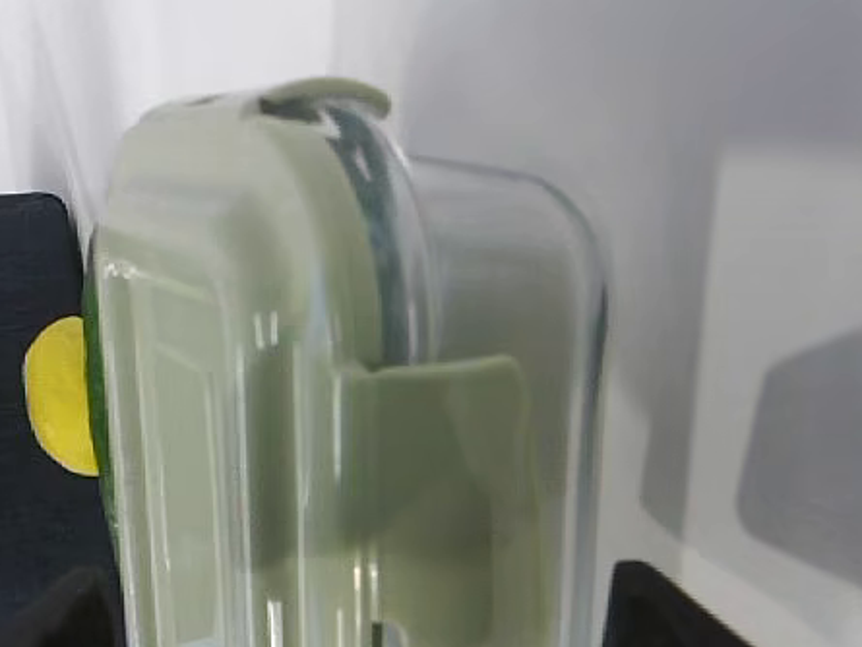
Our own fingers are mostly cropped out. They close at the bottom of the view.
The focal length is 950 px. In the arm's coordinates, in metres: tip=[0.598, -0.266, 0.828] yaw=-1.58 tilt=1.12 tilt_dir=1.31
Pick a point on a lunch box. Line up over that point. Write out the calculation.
Lunch box: pixel (320, 543)
Where the gripper would land: (351, 630)
Offset right in the picture ≈ 0.000 m
Offset up in the picture ≈ 0.013 m
Picture right, in the arm's axes = (cos(yaw), sin(yaw)) = (cos(-1.58), sin(-1.58)) = (-0.009, -1.000)
Picture up, in the arm's axes = (-sin(yaw), cos(yaw)) = (1.000, -0.009)
Move = offset right · picture right + offset up · picture up = 0.000 · (-0.009, -1.000) + 0.013 · (1.000, -0.009) = (0.013, 0.000) m
Goal = tip + move = (0.598, -0.266) + (0.013, 0.000) = (0.611, -0.266) m
Length of the move = √(0.013² + 0.000²) = 0.013 m
Lined up before the move (within 0.02 m)? 0.013 < 0.02, so yes
